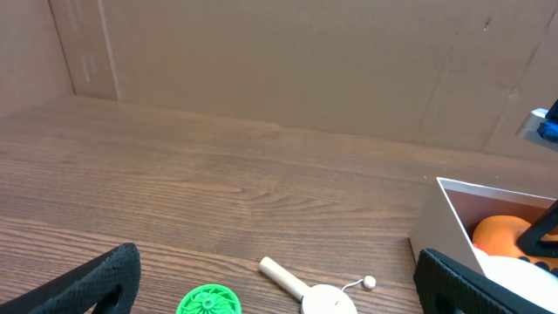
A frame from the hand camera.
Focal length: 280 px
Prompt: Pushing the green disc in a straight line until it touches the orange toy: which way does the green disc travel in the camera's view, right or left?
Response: right

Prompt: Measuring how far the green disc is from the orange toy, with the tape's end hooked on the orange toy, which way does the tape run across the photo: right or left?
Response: left

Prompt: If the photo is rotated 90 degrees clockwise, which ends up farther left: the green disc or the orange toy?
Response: the green disc

